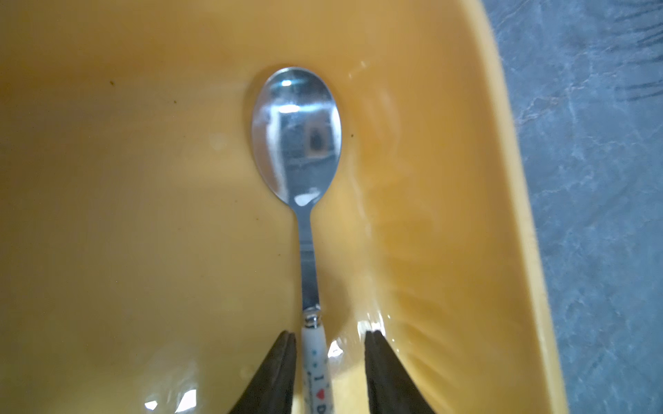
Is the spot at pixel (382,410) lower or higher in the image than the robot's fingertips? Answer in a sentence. The spot at pixel (382,410) is lower in the image.
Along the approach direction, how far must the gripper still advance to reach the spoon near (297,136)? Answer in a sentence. The along-axis distance from the fingertips to the spoon near (297,136) works out to 1.3 inches.
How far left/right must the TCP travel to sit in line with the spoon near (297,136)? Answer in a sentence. To be in line with the spoon near (297,136), the fingertips should slide 0.5 inches left.
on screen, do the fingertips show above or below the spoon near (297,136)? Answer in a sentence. In the image, the fingertips are below the spoon near (297,136).
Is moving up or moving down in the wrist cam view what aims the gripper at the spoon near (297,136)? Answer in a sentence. To line up on the spoon near (297,136), the camera view shows the gripper should go up.
